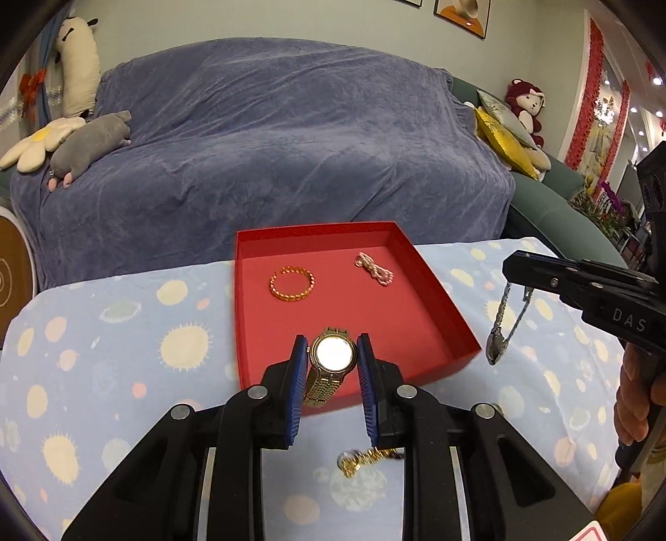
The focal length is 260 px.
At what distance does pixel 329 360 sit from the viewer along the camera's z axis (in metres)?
0.112

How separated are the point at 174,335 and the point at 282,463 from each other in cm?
18.7

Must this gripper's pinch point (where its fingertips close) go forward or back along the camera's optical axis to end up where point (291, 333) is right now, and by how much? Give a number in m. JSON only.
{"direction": "forward", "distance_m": 0.156}

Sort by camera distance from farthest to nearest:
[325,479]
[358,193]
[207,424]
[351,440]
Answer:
1. [358,193]
2. [351,440]
3. [325,479]
4. [207,424]

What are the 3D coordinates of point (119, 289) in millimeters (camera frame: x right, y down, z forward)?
(-318, 15, 282)

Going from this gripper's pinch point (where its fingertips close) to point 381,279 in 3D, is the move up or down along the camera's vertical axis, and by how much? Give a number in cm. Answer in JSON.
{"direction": "up", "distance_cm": 3.5}

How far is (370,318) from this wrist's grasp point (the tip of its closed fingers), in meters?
0.191

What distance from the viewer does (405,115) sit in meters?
1.059

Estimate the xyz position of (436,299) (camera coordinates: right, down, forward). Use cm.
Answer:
(12.9, 2.6, 31.1)

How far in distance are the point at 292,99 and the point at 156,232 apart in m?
0.766

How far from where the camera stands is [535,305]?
1.231 feet

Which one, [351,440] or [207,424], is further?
[351,440]

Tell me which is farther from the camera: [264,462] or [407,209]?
[407,209]

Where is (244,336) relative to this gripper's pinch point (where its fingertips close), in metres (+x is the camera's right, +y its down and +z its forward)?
(-0.100, 0.028, 0.139)

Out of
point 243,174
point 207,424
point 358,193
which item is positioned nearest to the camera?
point 207,424

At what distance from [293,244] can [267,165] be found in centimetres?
46.0

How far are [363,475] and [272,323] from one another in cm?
19.3

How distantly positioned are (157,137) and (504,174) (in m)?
1.618

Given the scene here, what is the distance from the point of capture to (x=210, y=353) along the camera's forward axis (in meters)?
0.250

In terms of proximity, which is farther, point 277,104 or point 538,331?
point 277,104

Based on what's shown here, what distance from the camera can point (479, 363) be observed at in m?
0.282

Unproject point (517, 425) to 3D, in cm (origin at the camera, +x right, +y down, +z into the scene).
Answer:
(22.2, 17.7, 21.7)

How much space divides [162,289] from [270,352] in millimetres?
185

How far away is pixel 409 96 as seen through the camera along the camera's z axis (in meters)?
1.084

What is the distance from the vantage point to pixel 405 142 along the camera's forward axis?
0.945m

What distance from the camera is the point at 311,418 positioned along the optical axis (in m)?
0.219

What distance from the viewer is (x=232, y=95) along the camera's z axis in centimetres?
81.9
